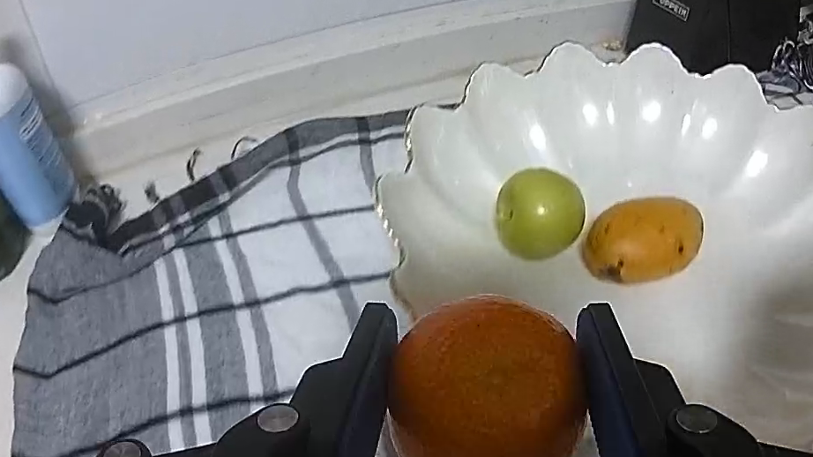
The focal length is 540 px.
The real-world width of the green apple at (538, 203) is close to 4.8cm.
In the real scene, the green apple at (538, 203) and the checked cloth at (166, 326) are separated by 22.9cm, point to point.
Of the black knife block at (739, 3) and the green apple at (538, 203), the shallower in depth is the green apple.
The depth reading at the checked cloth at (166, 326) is 27.2cm.
